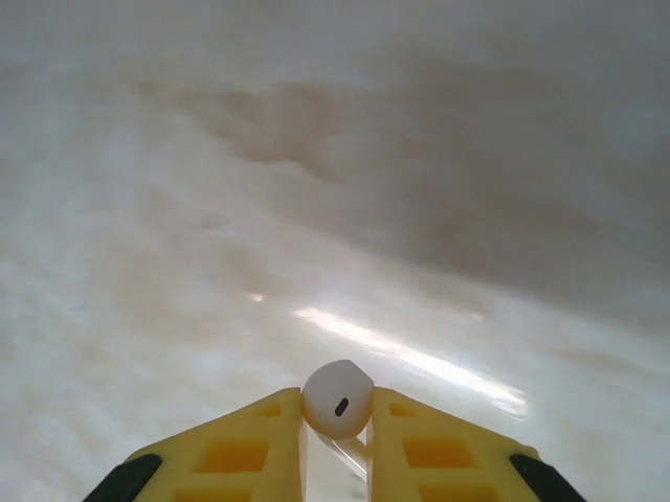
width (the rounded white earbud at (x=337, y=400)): 1.4 centimeters
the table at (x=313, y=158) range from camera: 12.7 centimeters
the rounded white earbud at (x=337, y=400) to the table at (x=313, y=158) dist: 7.4 centimeters
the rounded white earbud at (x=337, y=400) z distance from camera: 8.5 centimeters
